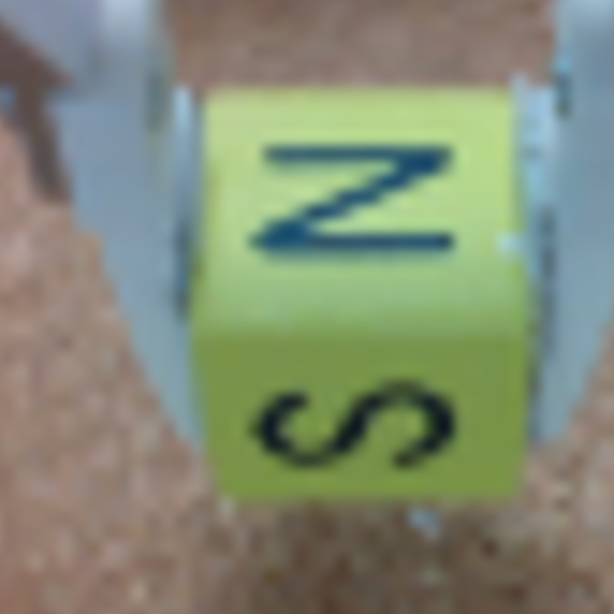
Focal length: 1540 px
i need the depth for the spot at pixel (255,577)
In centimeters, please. 20.7 centimeters.
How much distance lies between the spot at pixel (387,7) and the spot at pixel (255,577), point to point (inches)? 4.9 inches.
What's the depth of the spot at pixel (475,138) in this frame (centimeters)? 17.5 centimeters.
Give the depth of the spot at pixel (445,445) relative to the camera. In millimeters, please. 183 millimeters.
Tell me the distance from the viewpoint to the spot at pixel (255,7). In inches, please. 11.4 inches.
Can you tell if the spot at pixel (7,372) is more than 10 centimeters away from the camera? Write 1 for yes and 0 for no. 1
